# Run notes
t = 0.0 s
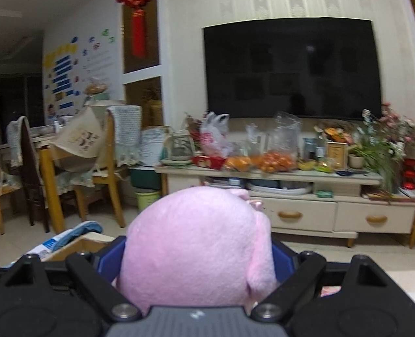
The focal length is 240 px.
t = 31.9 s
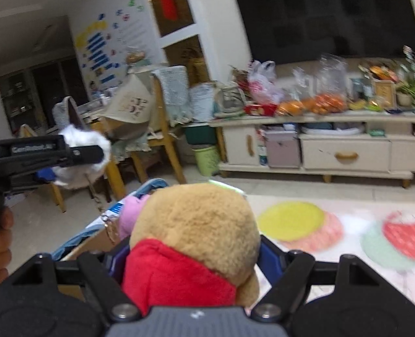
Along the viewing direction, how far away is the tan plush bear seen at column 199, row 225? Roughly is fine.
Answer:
0.1 m
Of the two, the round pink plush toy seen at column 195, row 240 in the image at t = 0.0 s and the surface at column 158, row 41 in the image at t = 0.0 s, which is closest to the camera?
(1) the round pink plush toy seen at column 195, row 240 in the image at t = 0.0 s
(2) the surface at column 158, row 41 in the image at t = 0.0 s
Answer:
(1)
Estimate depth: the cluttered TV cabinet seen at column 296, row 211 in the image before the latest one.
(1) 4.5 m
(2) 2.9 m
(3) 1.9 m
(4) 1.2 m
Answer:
(4)
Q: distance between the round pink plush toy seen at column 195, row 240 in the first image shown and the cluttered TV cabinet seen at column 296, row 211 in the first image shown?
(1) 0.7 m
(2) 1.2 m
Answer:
(2)
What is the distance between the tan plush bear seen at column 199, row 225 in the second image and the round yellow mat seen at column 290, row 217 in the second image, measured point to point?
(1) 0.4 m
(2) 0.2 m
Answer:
(1)
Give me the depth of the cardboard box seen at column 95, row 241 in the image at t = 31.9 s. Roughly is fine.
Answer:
0.4 m
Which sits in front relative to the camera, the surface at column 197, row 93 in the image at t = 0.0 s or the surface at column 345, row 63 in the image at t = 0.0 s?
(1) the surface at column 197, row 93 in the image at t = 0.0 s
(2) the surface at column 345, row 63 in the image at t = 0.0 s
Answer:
(2)
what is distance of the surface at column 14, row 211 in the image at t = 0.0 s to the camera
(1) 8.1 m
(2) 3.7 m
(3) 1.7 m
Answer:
(3)
